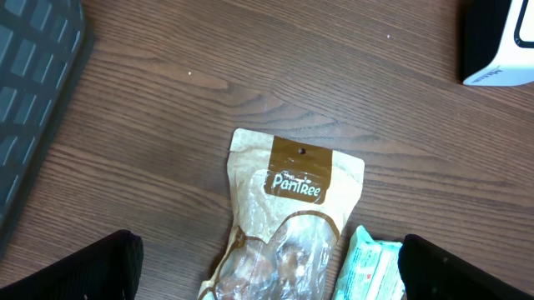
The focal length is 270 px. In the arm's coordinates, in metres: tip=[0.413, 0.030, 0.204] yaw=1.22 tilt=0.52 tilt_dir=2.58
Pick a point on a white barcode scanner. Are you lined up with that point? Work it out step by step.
White barcode scanner: at (499, 19)
Where the gripper would land: (246, 192)
Offset right in the picture ≈ 0.256 m
Offset up in the picture ≈ 0.179 m
Picture right, in the arm's axes = (cos(yaw), sin(yaw)) = (cos(1.22), sin(1.22)) = (0.344, 0.939)
Picture up, in the arm's axes = (-sin(yaw), cos(yaw)) = (-0.939, 0.344)
Move = offset right × picture right + offset up × picture up = 0.256 × (0.344, 0.939) + 0.179 × (-0.939, 0.344) = (-0.080, 0.302) m
Goal = tip + move = (0.413, 0.030) + (-0.080, 0.302) = (0.333, 0.332) m
Distance to move = √((-0.080)² + 0.302²) = 0.312 m
Lined up (within 0.02 m)? 0.312 ≥ 0.02, so no
